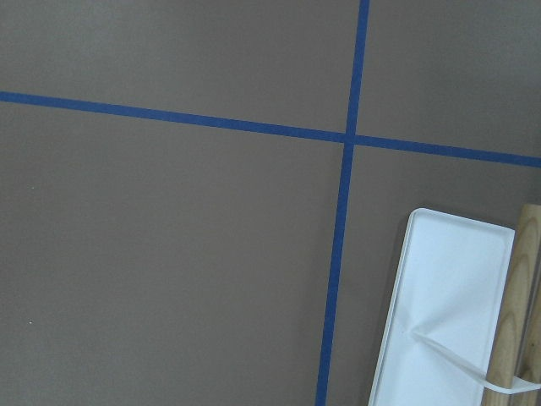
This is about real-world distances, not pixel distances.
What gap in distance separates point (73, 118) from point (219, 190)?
0.537ft

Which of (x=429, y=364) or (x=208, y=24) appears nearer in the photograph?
(x=429, y=364)

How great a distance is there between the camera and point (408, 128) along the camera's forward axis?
0.395 metres

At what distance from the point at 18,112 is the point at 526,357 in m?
0.496

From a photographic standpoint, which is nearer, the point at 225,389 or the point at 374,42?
the point at 225,389

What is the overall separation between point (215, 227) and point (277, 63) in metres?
0.178

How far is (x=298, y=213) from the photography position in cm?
38.9

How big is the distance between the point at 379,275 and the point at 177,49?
30.4cm

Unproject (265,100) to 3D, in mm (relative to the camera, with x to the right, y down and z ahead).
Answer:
(-5, -106, 397)

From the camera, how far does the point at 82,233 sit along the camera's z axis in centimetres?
38.7

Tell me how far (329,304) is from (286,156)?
0.496 feet

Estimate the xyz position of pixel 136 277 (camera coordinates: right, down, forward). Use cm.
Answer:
(-13.1, 7.1, 38.4)

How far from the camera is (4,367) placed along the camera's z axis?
1.238 feet

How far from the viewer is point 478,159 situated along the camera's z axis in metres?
0.393

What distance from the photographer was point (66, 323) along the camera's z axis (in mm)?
380

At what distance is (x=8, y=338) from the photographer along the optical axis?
0.379 metres

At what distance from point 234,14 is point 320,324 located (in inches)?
12.72

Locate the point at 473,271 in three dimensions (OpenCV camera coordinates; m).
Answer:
(0.197, 0.064, 0.382)

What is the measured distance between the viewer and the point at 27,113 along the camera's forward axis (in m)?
0.395

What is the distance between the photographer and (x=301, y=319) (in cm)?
38.2

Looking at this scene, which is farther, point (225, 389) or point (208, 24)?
point (208, 24)
